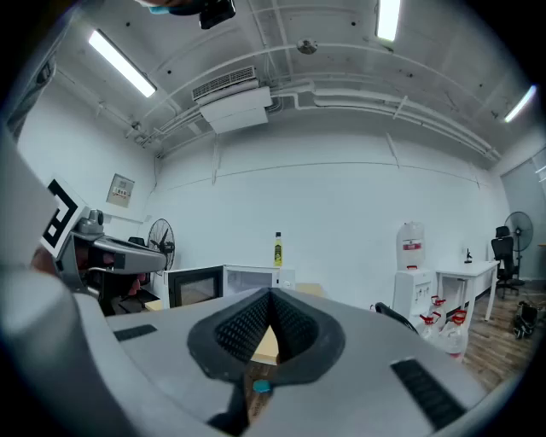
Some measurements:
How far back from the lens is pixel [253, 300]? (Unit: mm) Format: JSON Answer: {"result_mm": 85}
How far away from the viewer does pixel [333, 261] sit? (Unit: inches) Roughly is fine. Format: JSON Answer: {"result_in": 47}
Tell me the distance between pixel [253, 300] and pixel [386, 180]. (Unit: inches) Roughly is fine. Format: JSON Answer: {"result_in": 74}
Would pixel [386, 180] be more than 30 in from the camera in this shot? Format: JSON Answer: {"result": true}
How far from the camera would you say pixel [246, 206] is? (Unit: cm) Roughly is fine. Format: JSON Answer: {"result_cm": 154}
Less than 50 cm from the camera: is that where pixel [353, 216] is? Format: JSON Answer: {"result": false}
